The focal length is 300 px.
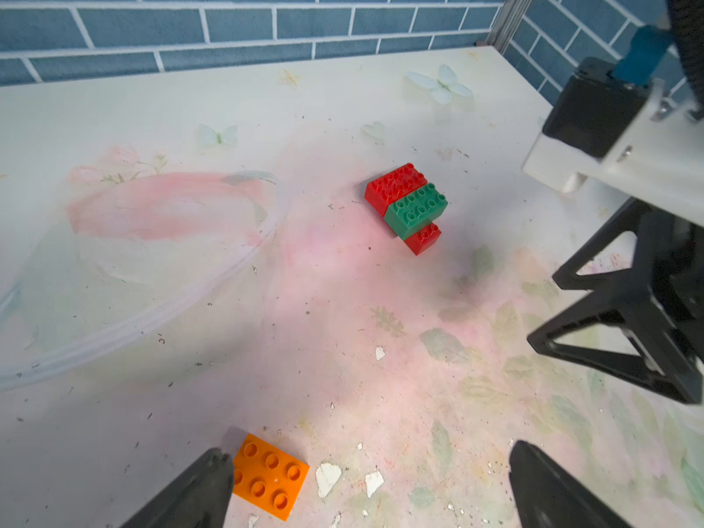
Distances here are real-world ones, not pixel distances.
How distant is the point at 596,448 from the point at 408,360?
0.194 meters

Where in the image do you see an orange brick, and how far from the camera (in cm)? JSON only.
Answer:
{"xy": [268, 476], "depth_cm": 18.8}

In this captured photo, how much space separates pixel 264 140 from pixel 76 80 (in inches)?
7.67

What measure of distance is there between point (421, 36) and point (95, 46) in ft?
1.534

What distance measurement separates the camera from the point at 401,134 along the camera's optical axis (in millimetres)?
410

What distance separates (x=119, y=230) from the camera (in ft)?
0.899

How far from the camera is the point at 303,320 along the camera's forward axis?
0.861 ft

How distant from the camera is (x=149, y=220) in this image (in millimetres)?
283

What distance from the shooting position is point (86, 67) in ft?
1.216

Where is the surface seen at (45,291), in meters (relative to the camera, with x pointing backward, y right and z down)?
(-0.240, -0.232, 0.020)

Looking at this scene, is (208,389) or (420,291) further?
(420,291)

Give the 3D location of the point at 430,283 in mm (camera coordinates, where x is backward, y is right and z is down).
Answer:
(-305, 83, 20)

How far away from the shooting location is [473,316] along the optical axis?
0.294m

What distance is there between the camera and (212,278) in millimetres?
267

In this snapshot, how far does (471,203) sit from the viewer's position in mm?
372

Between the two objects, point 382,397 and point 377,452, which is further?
point 382,397

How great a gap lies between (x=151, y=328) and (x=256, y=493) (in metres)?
0.142

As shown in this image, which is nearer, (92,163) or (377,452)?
(377,452)
